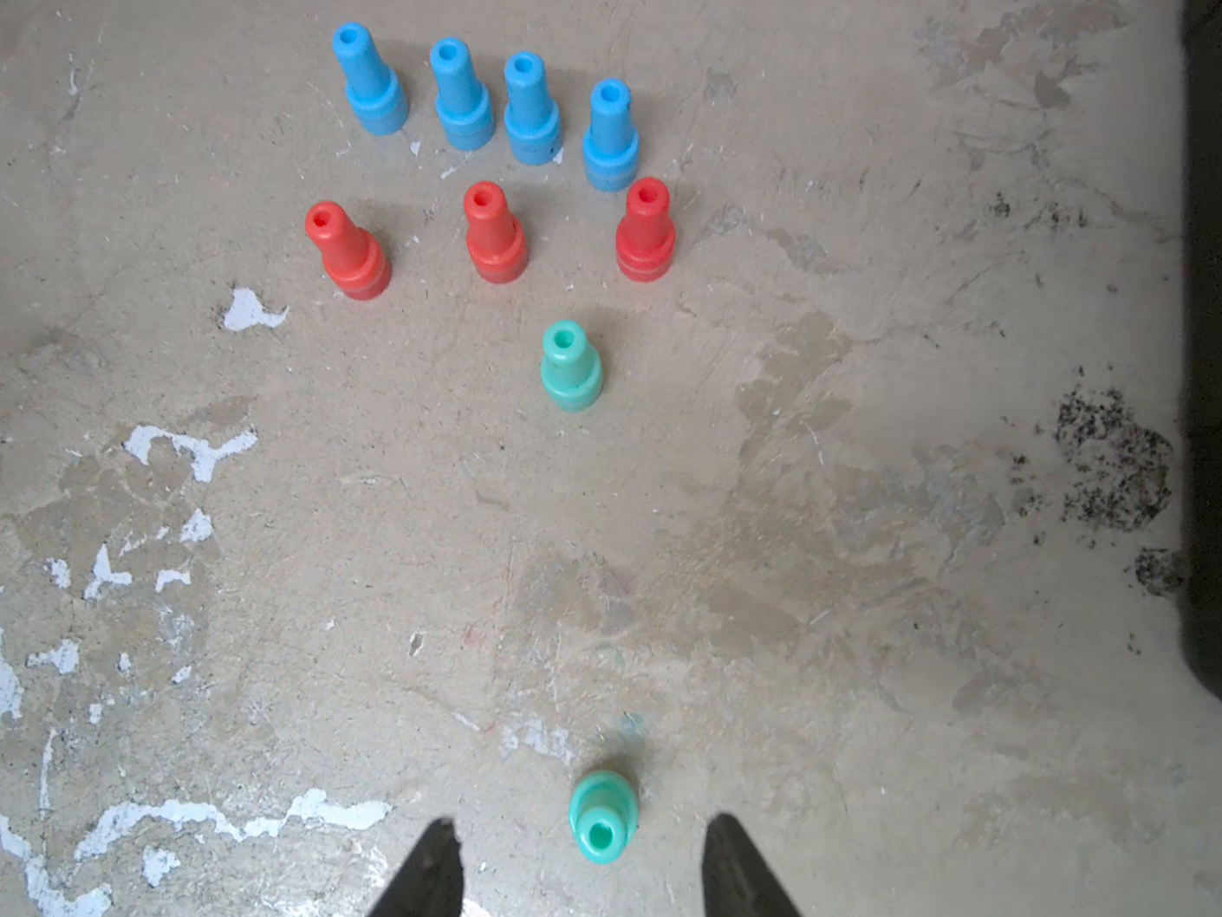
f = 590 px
[request] Tell me the width of the green stamp at (601, 816) in the real world. (Unit: metres) Number only.
[reply] 0.024
[request] How far away from the viewer does the green stamp at (601, 816) sit (metres)? Number only.
[reply] 0.195
